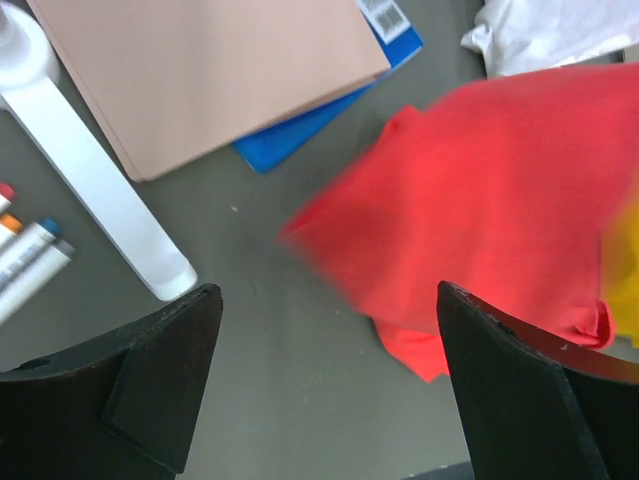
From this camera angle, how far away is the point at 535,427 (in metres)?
0.077

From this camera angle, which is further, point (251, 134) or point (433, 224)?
point (251, 134)

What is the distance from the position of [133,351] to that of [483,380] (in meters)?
0.087

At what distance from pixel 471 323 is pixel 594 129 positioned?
98 millimetres

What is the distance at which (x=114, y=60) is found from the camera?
0.275 meters

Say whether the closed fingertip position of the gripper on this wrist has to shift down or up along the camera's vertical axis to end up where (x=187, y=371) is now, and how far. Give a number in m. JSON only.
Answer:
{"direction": "down", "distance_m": 0.019}

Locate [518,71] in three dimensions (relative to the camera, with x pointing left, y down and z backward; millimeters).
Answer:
(-198, -172, -394)

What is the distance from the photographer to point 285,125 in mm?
329

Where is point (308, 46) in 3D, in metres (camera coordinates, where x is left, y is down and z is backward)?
(0.014, -0.161, -0.321)

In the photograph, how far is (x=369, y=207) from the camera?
0.563 feet

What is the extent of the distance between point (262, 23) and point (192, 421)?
0.985 ft

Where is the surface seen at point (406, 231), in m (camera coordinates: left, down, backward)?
(-0.036, -0.004, -0.172)

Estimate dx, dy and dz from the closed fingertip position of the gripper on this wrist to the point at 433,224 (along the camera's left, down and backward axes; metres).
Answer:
(-0.047, -0.026, -0.022)

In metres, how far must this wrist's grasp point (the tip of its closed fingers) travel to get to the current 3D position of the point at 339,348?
0.190

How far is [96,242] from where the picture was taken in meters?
0.261

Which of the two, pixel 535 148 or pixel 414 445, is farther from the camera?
pixel 414 445

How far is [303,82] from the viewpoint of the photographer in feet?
1.037

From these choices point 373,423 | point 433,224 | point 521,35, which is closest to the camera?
point 433,224

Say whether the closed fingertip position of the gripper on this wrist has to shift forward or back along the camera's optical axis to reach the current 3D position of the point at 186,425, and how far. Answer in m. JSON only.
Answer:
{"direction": "back", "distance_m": 0.036}

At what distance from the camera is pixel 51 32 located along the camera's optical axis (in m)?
0.263

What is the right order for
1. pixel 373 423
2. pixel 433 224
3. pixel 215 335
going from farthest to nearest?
pixel 373 423, pixel 433 224, pixel 215 335

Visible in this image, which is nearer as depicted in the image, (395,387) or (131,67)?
(131,67)

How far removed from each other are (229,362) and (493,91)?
24.1 centimetres

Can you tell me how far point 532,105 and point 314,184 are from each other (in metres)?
0.207

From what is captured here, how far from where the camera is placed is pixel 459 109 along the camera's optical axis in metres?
0.164

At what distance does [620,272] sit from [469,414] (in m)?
0.468

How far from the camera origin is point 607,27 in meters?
0.343
